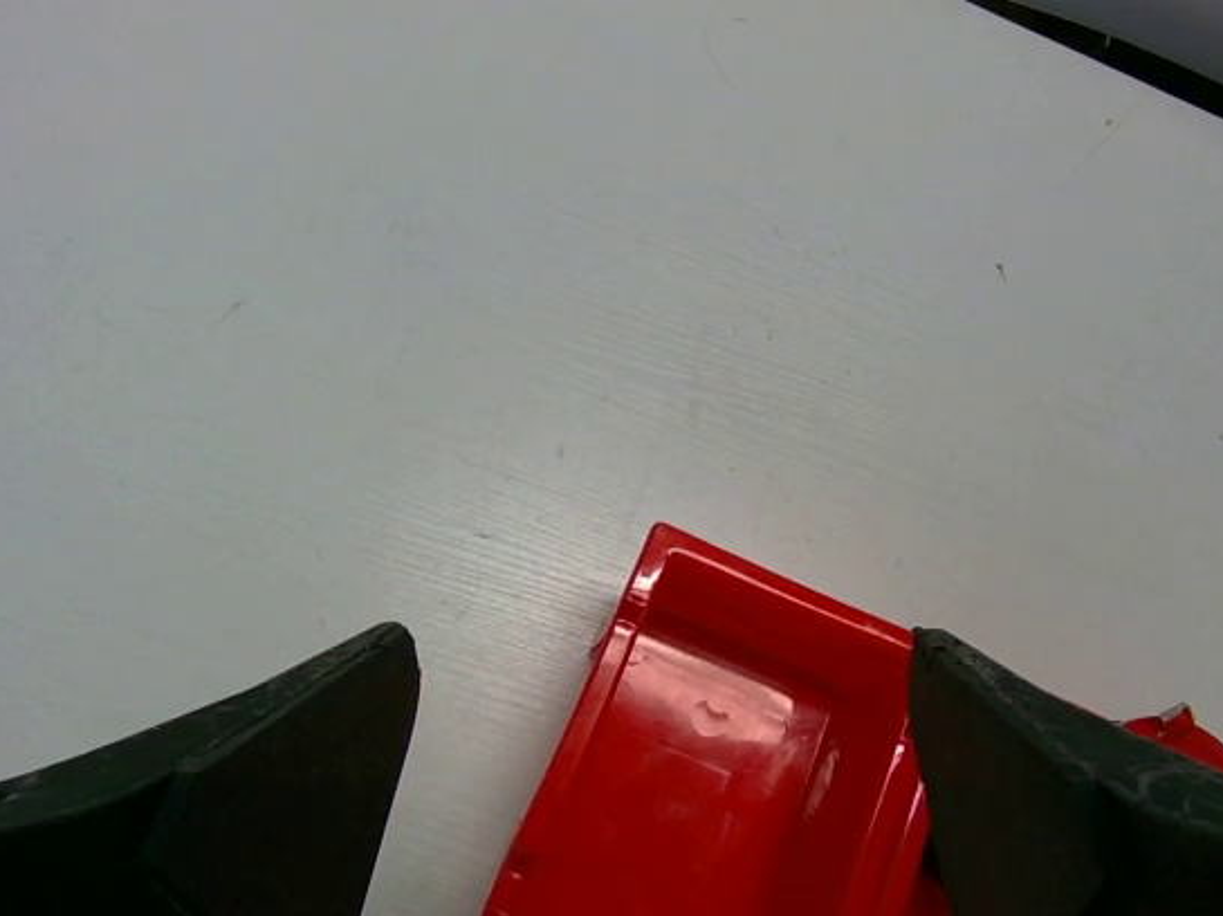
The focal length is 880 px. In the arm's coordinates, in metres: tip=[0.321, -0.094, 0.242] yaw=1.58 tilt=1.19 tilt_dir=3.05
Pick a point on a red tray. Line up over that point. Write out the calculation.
Red tray: pixel (694, 914)
Going straight down, the gripper lands at: (561, 727)
Offset right in the picture ~ 0.063 m
Offset up in the picture ~ -0.067 m
Picture right, in the arm's axes = (cos(yaw), sin(yaw)) = (cos(1.58), sin(1.58)) = (-0.009, 1.000)
Picture up, in the arm's axes = (-sin(yaw), cos(yaw)) = (-1.000, -0.009)
Move = offset right * picture right + offset up * picture up = 0.063 * (-0.009, 1.000) + (-0.067) * (-1.000, -0.009) = (0.066, 0.064) m
New position = tip + move = (0.321, -0.094) + (0.066, 0.064) = (0.387, -0.030) m
Length of the move = sqrt(0.066**2 + 0.064**2) = 0.092 m
Already lined up (within 0.02 m)? 0.092 >= 0.02, so no
